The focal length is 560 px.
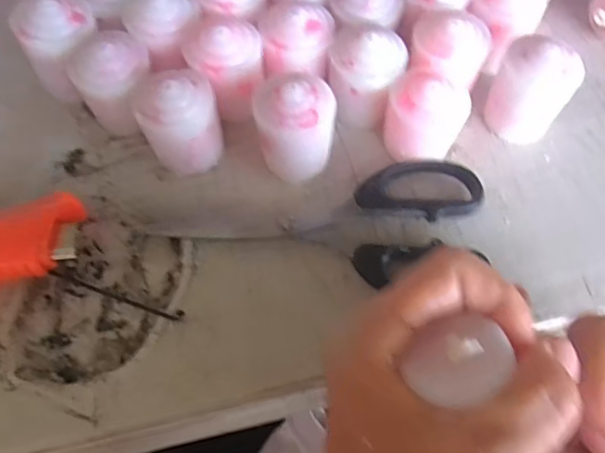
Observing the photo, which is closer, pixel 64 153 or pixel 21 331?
pixel 21 331

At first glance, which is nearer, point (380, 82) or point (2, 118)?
point (380, 82)

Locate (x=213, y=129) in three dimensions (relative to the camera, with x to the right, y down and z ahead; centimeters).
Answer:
(-4.4, -4.8, 27.8)

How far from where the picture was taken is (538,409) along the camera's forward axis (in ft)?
0.490

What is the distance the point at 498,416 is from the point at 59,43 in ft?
0.849

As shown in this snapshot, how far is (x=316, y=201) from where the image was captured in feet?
0.929

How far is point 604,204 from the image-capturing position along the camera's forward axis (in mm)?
293

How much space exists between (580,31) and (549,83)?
0.321 feet

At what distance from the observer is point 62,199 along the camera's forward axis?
25.9 centimetres

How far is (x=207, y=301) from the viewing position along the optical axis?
26.0 centimetres

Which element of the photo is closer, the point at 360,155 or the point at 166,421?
the point at 166,421

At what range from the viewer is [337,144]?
0.992 ft

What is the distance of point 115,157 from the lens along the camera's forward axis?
0.303 m

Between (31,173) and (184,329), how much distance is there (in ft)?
0.408

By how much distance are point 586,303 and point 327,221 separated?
130mm

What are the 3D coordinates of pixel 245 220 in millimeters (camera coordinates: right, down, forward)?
(-28, -3, 276)

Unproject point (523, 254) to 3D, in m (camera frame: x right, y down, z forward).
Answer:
(0.109, 0.014, 0.276)

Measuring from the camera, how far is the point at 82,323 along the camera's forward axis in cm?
25.8

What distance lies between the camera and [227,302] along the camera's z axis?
0.259m

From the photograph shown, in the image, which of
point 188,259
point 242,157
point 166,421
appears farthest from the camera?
point 242,157

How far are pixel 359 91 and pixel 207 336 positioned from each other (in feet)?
0.456

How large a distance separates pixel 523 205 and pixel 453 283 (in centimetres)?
13.4

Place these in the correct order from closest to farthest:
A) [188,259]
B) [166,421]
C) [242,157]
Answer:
[166,421] < [188,259] < [242,157]
